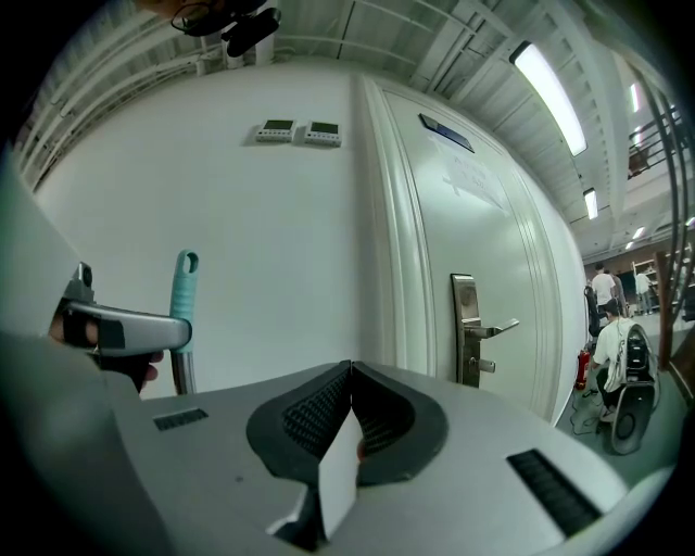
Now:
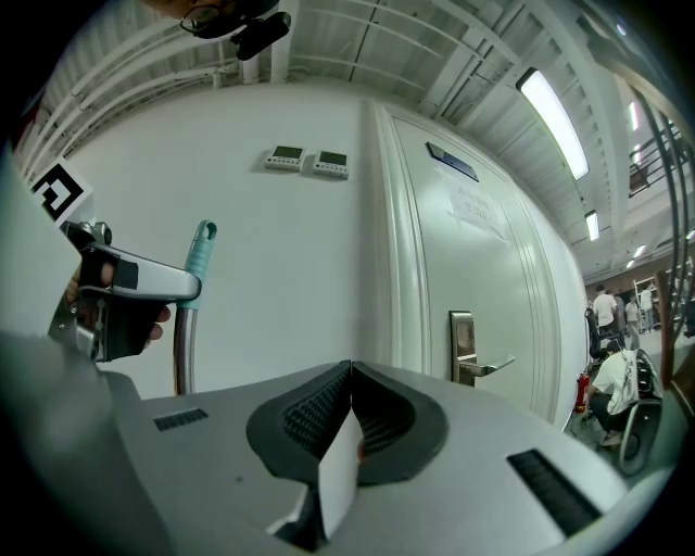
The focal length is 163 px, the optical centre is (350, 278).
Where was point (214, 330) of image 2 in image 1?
[211, 300]
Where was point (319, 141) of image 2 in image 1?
[310, 113]
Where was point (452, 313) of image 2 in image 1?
[453, 276]
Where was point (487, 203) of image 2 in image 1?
[483, 173]
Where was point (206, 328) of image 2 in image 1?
[204, 299]
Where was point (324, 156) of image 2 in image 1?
[315, 126]
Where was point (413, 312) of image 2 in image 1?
[414, 273]
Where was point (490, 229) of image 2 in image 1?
[488, 198]
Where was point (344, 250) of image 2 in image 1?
[341, 213]
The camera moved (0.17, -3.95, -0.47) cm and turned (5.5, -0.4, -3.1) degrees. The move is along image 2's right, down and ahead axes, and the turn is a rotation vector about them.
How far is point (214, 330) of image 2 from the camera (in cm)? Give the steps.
In image 1: (211, 300)
Lens distortion: too large to triangulate
Depth by eye ~ 20.5 cm
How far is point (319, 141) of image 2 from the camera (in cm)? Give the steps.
In image 1: (310, 113)
Lens distortion: too large to triangulate
Depth by eye ~ 38.4 cm
